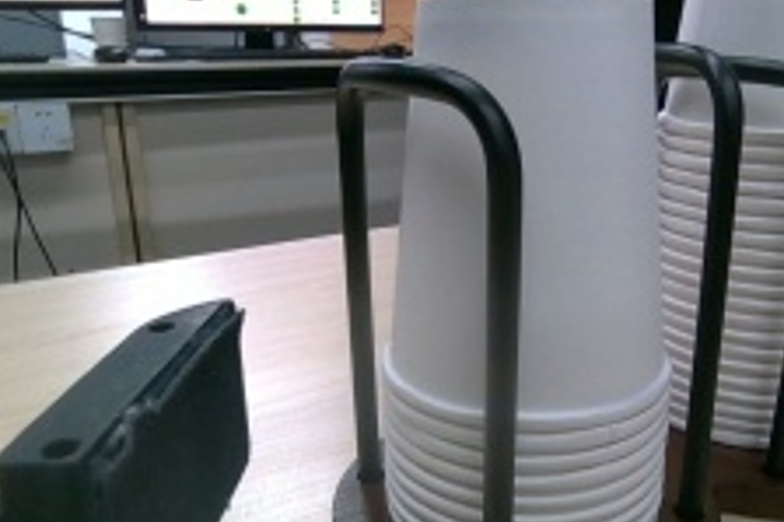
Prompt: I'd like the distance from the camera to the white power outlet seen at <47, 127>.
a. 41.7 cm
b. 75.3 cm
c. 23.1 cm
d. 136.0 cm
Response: d. 136.0 cm

